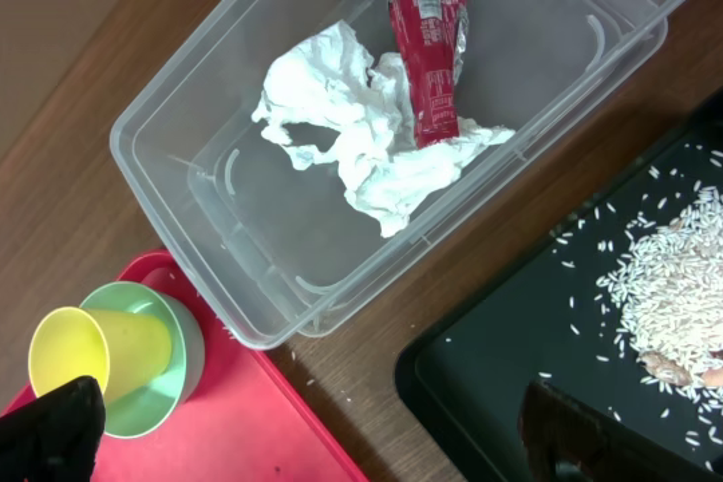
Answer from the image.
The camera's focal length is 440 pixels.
The lateral offset of the black tray at 473,360 from the gripper fingertips is 4.3 in right.
To grasp the red wrapper at 429,20, the jaws have to slide right.
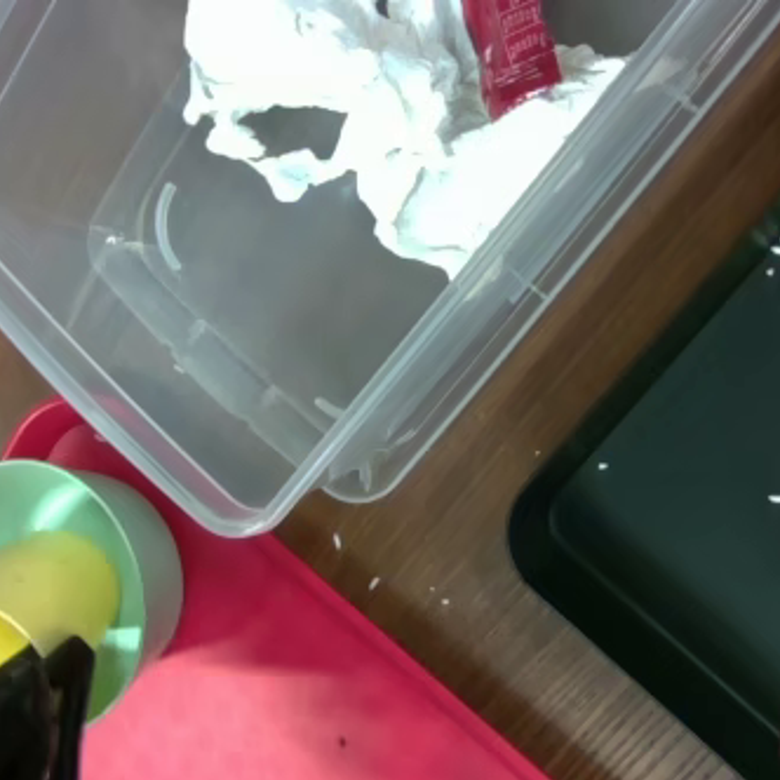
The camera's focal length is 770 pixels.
The lateral offset of the black tray at 724,588 from the gripper fingertips is 4.4 in right.
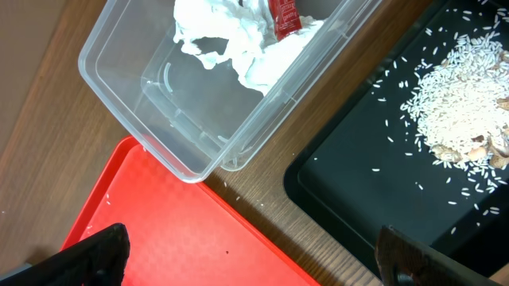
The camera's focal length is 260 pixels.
The lateral offset of the black tray at 355,199 from the gripper fingertips is 4.4 in right.
